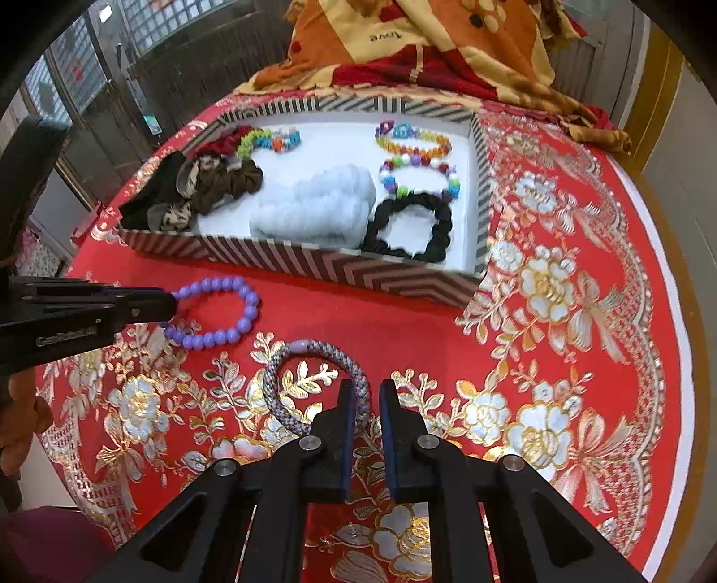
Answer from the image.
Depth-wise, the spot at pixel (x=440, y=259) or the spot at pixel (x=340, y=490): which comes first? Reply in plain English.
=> Closer: the spot at pixel (x=340, y=490)
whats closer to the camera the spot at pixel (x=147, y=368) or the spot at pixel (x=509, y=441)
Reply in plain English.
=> Pretty sure it's the spot at pixel (x=509, y=441).
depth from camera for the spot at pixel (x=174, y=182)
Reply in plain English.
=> 21.0 centimeters, roughly.
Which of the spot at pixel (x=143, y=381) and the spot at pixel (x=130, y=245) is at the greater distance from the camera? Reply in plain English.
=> It's the spot at pixel (x=130, y=245).
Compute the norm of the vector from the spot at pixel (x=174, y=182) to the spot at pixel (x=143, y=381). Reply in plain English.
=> It comes to 19.6 centimeters.
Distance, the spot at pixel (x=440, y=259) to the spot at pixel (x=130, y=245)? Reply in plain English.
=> Approximately 29.7 centimeters.
